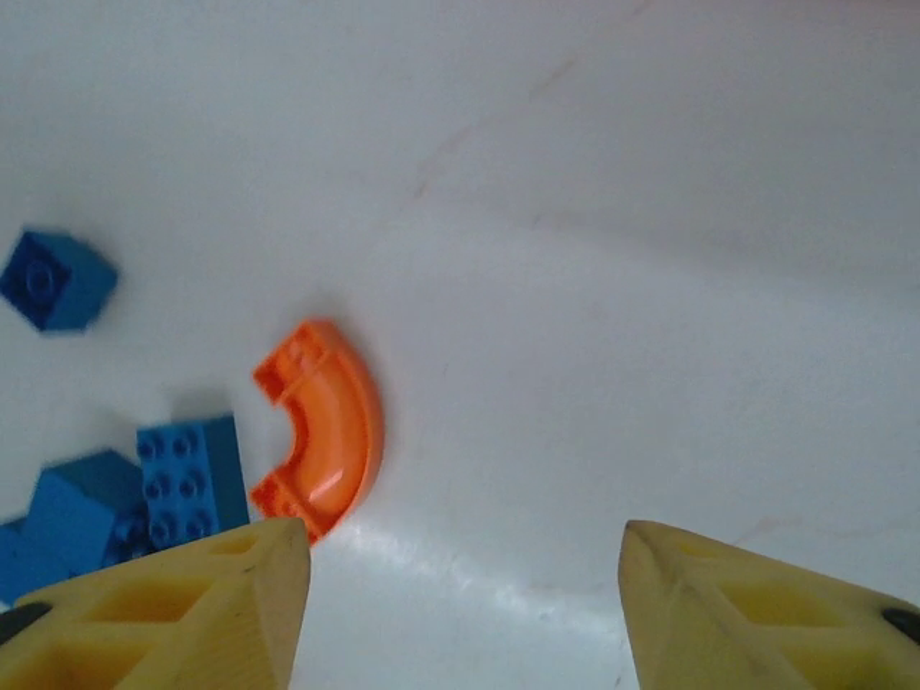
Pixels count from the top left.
If the robot grabbed at the view's centre and missed the blue lego located at (55, 279), which way should the next attempt move, left or right?
A: left
B: right
A
If the column index for the orange arch lego located at (314, 374) were accidentally copied from the blue lego located at (55, 279), would it be too large or too small, with columns numbered left to right?
A: too large
B: too small
B
